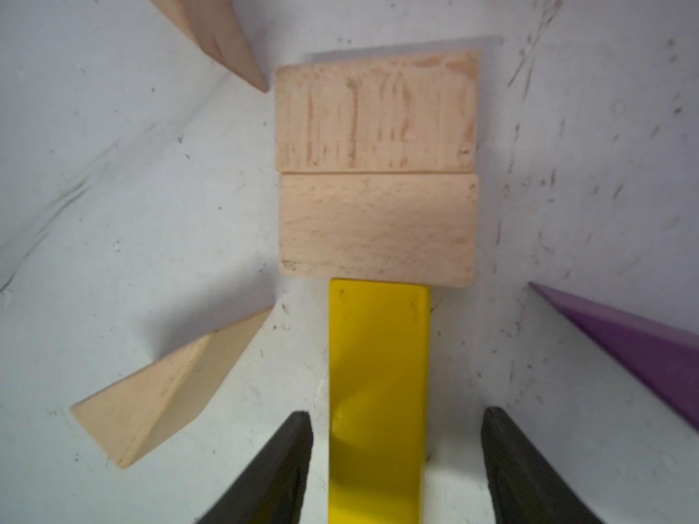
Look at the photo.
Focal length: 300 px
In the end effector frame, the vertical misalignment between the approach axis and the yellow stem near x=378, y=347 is 2.3 centimetres up.
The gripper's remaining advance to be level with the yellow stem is 1.0 centimetres.
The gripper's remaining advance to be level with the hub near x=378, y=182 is 2.5 centimetres.
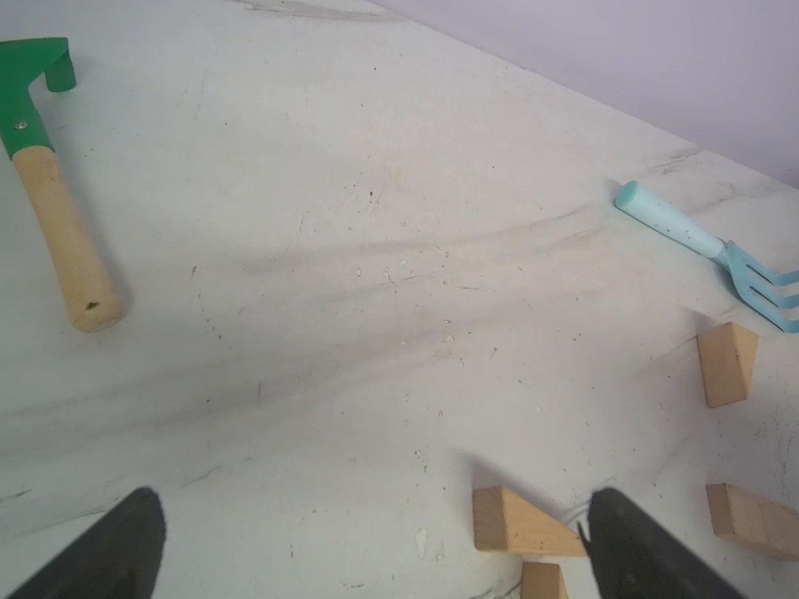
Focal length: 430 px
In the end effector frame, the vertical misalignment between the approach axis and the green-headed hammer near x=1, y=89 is 6.6 centimetres up.
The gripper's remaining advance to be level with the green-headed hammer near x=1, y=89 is 16.6 centimetres.
